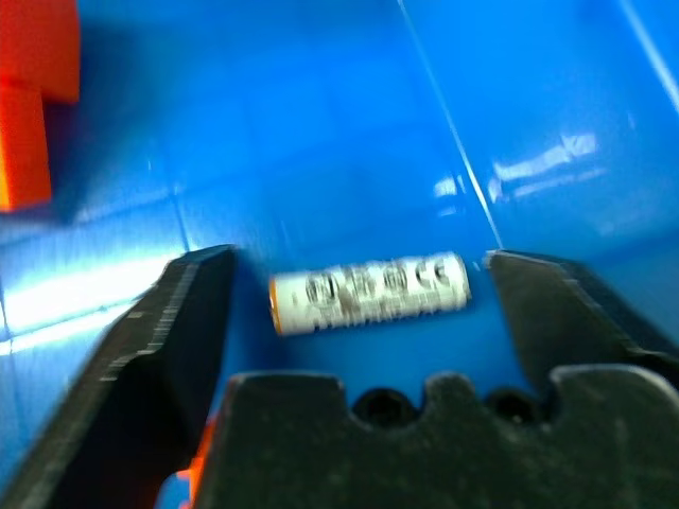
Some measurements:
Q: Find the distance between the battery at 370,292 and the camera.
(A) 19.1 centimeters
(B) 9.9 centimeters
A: B
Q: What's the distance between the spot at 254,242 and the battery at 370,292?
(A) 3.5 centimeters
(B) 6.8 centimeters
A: A
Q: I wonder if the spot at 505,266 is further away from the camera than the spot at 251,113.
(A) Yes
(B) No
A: B
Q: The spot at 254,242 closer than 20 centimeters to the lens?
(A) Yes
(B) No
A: A
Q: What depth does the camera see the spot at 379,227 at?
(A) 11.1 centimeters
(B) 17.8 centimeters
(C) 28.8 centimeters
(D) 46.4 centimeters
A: A
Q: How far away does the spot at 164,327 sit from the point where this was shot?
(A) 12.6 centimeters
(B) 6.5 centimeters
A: B
